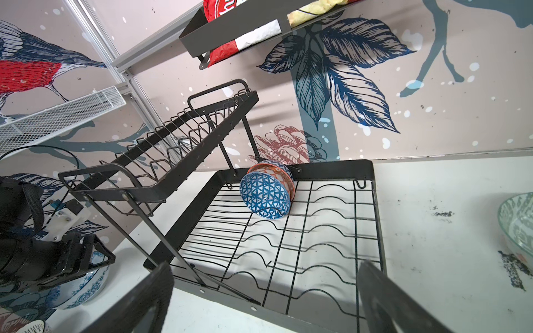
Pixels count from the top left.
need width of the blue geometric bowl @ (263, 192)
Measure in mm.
Approximately 114 mm
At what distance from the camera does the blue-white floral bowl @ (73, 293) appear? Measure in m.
Approximately 0.409 m
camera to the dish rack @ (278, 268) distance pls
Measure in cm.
Approximately 31.7 cm
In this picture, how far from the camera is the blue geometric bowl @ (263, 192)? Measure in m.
Approximately 0.399 m
